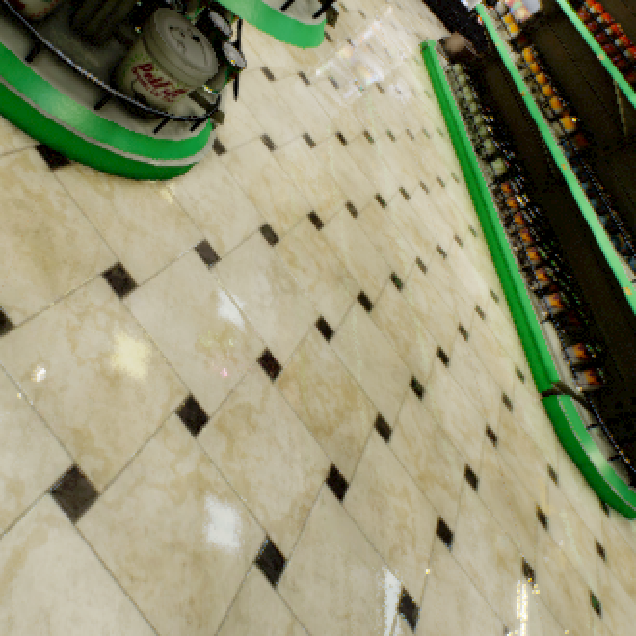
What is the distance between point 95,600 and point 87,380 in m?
0.49

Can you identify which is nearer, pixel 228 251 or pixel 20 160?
pixel 20 160

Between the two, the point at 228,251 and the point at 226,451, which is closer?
the point at 226,451

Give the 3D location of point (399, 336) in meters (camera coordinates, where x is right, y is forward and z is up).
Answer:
(0.37, 3.03, -0.06)

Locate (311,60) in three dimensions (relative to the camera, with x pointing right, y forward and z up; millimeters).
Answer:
(-50, 3894, 1699)

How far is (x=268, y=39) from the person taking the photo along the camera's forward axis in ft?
11.5

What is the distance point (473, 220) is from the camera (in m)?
4.98

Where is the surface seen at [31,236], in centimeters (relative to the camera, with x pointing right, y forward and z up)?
(-78, 156, 22)

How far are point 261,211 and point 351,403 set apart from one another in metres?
0.86

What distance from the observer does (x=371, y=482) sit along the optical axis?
7.59 feet

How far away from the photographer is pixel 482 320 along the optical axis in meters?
4.03

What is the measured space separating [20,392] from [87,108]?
2.89 feet

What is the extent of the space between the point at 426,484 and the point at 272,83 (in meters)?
2.14

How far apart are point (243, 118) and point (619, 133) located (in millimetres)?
3792

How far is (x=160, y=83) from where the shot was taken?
180 centimetres

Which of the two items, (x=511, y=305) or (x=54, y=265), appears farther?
(x=511, y=305)

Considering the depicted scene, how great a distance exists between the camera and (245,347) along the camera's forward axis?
2.08 meters

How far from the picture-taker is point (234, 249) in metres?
2.28

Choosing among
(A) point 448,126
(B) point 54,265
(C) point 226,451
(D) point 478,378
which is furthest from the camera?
(A) point 448,126

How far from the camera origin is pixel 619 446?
4.31 meters

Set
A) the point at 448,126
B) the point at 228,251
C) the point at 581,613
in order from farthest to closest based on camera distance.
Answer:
the point at 448,126 → the point at 581,613 → the point at 228,251

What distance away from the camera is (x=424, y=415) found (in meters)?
2.86

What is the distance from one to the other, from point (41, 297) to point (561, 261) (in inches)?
176
